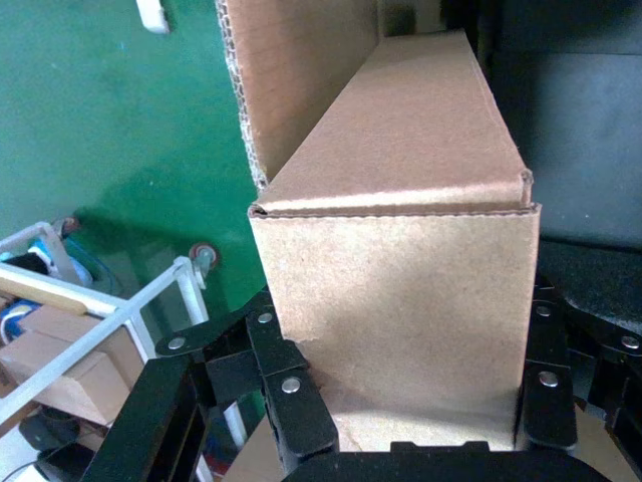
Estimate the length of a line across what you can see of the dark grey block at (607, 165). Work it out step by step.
Actual span ≈ 15.5 cm
Edge pixels: (606, 244), (610, 55)
Apparent span = √((610 − 606)² + (244 − 55)²) = 189 px
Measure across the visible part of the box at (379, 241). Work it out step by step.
Actual span ≈ 5.9 cm
Edge pixels: (257, 244), (537, 239)
Apparent span = √((537 − 257)² + (244 − 239)²) = 280 px
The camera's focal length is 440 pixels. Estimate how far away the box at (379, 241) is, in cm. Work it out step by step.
Depth = focal length × actual span / apparent span = 440 × 5.9 / 280 = 9.3 cm
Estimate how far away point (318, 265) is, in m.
0.097
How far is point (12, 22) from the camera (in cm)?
103.5
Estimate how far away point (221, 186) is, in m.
1.119
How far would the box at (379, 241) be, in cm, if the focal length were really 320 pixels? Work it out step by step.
Depth = focal length × actual span / apparent span = 320 × 5.9 / 280 = 6.7 cm
